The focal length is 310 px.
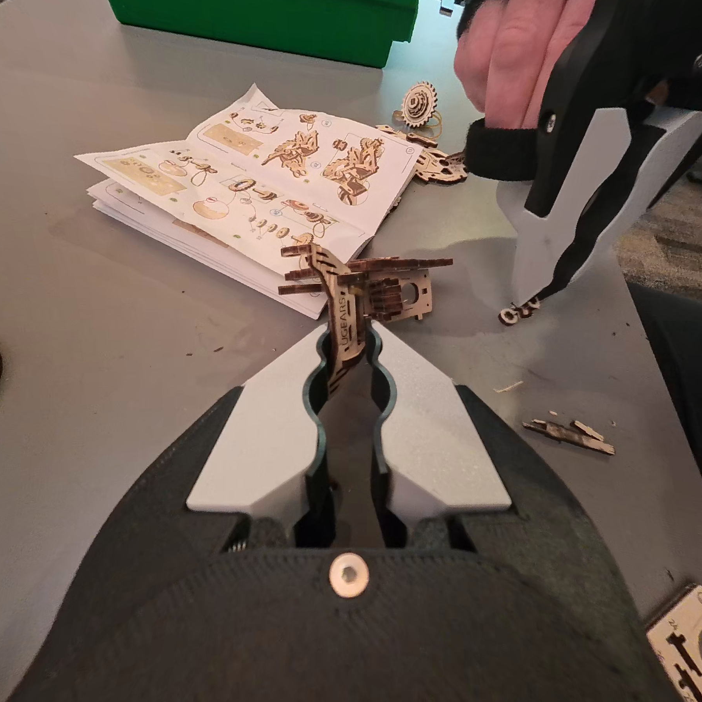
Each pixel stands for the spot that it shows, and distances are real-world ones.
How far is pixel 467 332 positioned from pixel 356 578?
18.3cm

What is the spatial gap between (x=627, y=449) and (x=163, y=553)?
0.796ft

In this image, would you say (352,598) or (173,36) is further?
(173,36)

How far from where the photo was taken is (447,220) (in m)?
0.257

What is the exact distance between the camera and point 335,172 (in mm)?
245

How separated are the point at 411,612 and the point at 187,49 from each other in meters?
0.448

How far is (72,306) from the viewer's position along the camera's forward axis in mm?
173

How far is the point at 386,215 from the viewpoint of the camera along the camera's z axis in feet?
0.811

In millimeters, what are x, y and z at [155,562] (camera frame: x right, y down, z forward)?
(-34, 37, 54)

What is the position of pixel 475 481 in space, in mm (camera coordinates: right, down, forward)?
(27, 28, 67)

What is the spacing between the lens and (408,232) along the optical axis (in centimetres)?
24.3

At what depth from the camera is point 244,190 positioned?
0.721 feet

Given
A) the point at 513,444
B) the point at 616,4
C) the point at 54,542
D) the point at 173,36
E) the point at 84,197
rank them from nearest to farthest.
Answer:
1. the point at 513,444
2. the point at 616,4
3. the point at 54,542
4. the point at 84,197
5. the point at 173,36

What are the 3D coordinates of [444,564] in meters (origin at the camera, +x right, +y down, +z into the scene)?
(0.015, 0.034, 0.050)

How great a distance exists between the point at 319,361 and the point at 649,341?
0.265 m

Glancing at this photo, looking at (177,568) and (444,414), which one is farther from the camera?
(444,414)

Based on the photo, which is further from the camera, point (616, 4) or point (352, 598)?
point (616, 4)

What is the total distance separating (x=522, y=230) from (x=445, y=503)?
15.3 centimetres

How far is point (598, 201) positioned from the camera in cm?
16.3

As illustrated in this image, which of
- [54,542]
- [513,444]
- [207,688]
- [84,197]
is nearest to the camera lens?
[207,688]

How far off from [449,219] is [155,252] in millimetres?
216

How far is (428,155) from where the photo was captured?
28.7 cm

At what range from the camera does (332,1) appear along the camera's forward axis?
0.299 metres
